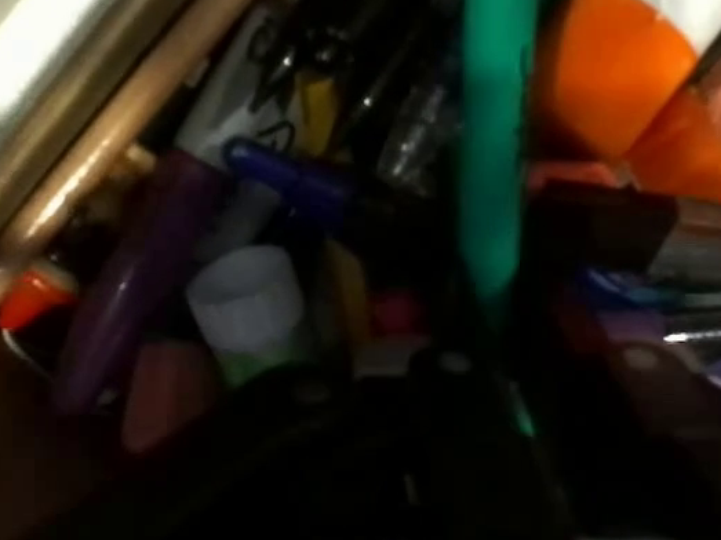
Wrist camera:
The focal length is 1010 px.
Seen from the camera, the surface at (581, 332) lies at a depth of 141 mm.
Seen from the camera, the surface at (130, 511) lies at a depth of 100 mm.
Seen from the camera, the surface at (120, 154) lies at a depth of 175 mm.
